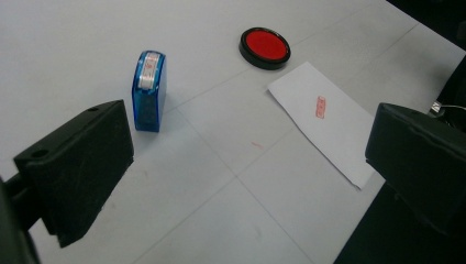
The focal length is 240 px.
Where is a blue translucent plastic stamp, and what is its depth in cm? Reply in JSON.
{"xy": [150, 81], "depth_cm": 18.0}
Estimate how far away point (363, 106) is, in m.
0.314
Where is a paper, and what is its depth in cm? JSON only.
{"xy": [332, 120], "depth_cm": 28.5}
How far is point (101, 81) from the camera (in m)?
0.232
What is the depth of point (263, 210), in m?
0.205
